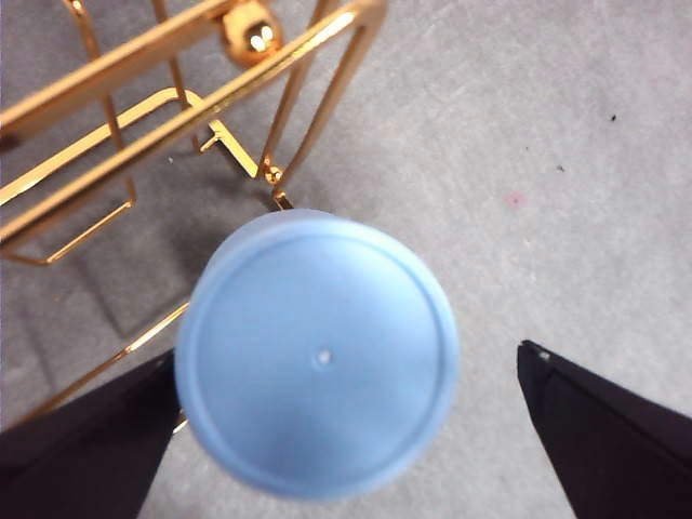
Input: Point (266, 268) is how far from the camera, in cm? Just the number.
Output: 9.3
Input: Point (603, 338) is how far from the camera, in cm? Just the number.
Output: 29.3
Input: Point (619, 414) is how far from the camera, in cm? Just the number.
Output: 9.1
